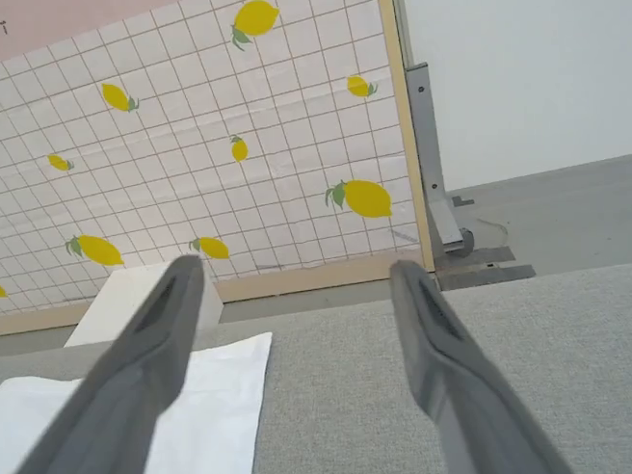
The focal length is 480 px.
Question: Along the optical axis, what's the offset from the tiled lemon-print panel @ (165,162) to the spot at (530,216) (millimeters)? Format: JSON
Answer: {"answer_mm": 157}

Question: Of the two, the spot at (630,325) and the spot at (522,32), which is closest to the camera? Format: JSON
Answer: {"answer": "spot at (630,325)"}

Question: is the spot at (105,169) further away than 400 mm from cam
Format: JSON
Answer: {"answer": true}

